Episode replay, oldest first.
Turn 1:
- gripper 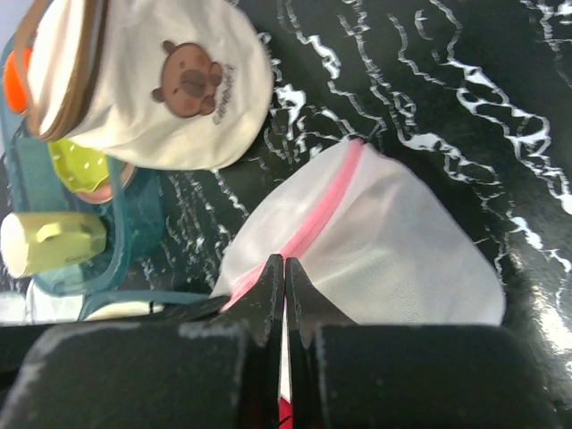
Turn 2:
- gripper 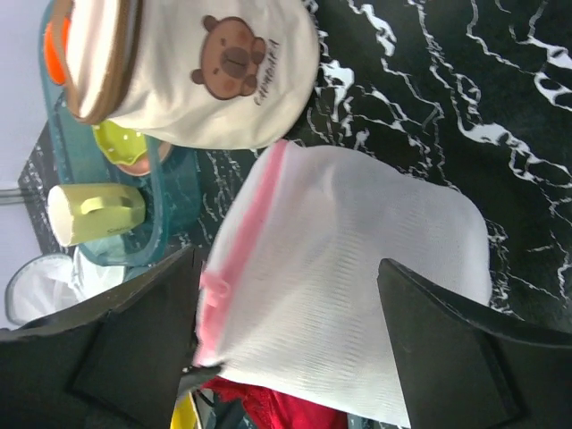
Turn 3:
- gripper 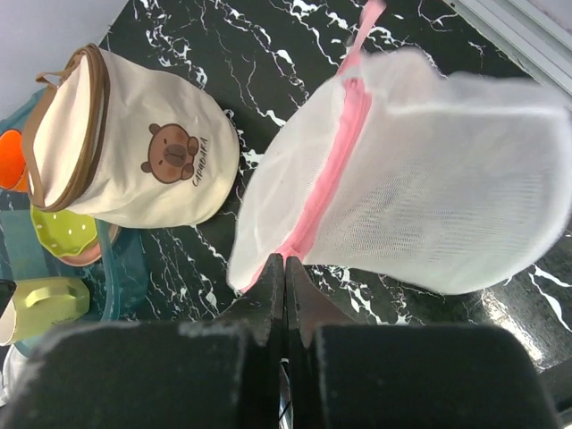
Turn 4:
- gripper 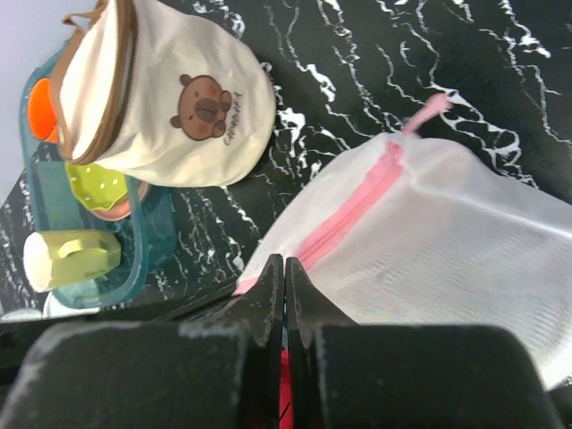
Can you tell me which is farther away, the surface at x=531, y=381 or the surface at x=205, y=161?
the surface at x=205, y=161

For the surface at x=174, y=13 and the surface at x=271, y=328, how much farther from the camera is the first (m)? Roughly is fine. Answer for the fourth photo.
approximately 0.24m

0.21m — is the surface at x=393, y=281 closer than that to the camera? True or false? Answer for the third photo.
false

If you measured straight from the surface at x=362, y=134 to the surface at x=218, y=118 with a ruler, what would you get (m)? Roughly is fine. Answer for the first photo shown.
approximately 0.14m

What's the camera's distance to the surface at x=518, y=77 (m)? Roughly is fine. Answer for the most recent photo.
approximately 0.29m

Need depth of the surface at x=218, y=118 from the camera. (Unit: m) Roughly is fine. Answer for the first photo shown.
approximately 0.33m

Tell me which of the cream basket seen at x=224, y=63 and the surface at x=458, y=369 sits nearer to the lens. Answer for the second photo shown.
the surface at x=458, y=369

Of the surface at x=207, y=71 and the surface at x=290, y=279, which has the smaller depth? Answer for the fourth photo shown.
the surface at x=290, y=279

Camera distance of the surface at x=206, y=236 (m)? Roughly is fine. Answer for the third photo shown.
approximately 0.47m

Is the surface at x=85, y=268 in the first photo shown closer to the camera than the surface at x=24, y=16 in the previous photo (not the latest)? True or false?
false

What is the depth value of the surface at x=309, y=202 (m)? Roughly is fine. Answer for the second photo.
approximately 0.18m

